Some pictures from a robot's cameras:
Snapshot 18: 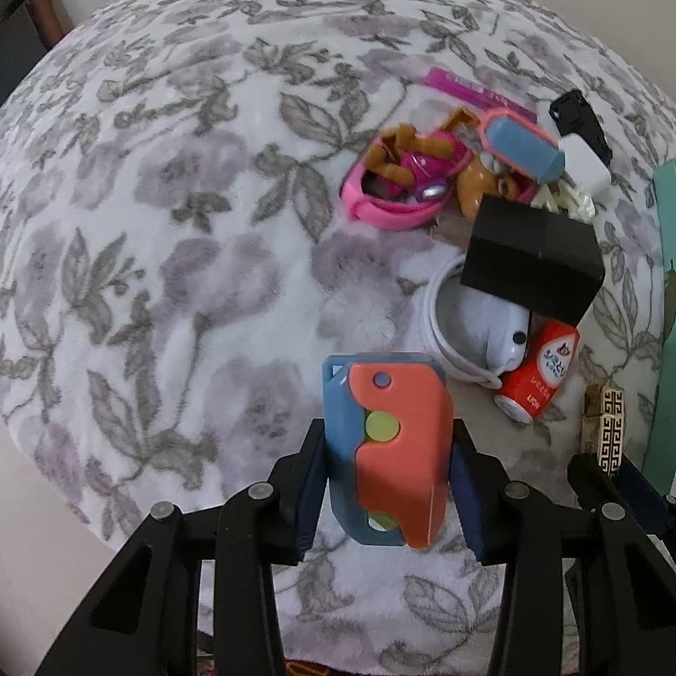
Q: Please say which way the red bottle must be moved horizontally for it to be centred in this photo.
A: Left.
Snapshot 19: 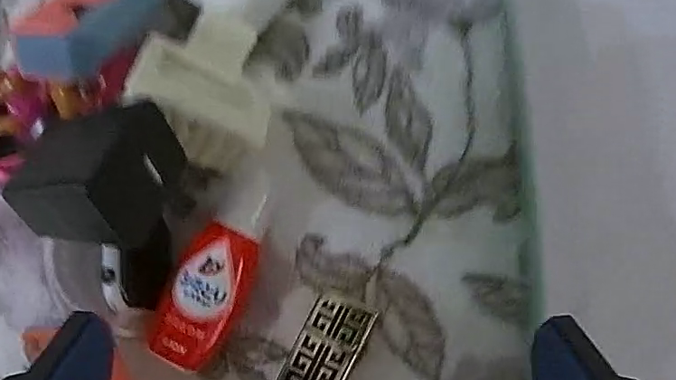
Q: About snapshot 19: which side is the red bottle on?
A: Left.
